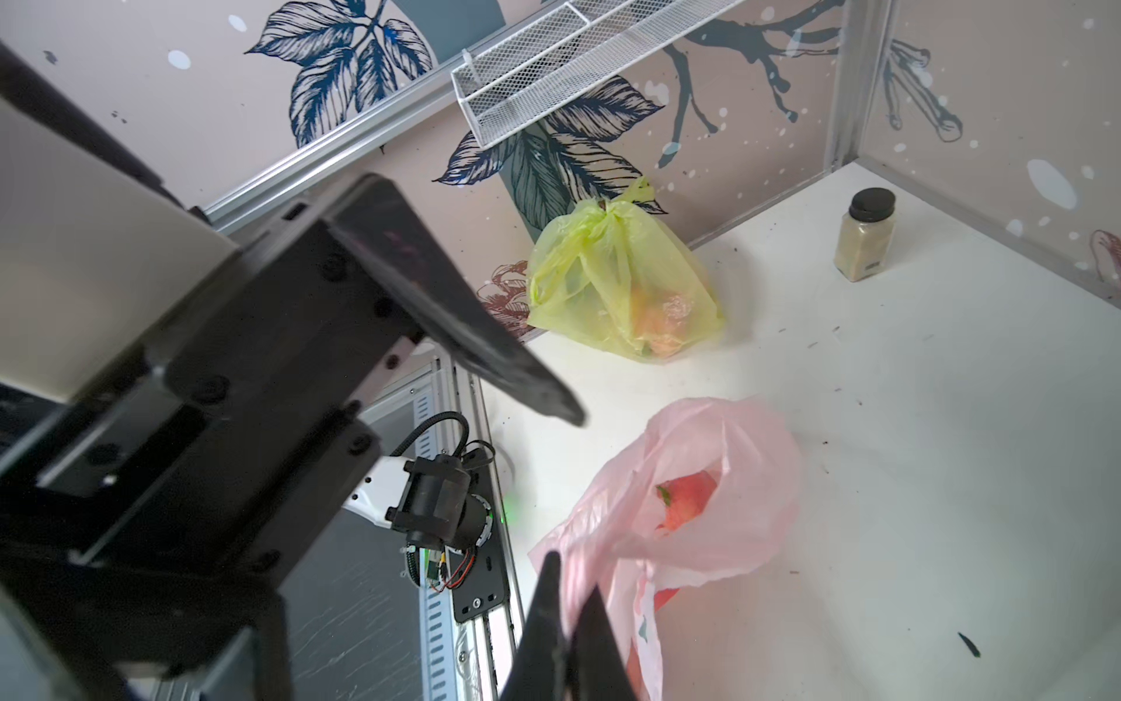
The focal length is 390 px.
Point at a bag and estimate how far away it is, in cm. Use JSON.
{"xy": [620, 290], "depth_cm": 51.0}
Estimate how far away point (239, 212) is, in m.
0.472
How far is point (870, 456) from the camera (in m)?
0.415
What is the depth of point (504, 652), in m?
0.442
